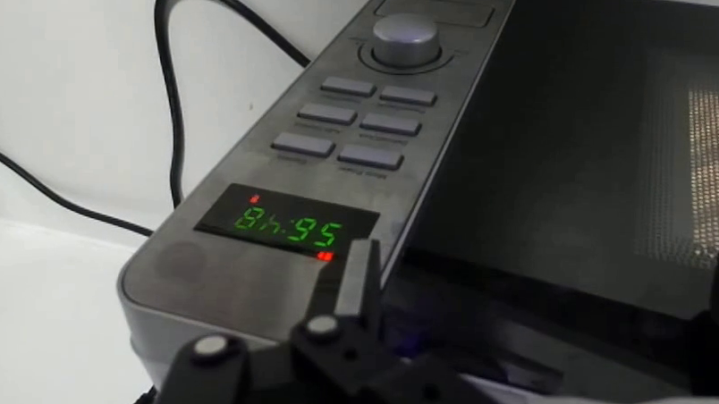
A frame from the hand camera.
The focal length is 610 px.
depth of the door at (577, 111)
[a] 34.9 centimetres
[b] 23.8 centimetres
b
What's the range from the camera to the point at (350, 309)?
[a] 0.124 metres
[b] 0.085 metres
a
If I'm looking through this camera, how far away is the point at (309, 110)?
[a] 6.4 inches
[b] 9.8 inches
b
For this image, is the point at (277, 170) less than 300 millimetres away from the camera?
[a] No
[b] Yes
b
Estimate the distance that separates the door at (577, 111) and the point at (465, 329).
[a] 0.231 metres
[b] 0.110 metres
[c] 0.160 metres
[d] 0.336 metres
b
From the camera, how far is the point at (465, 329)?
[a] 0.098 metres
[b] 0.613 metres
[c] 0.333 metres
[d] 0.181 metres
d
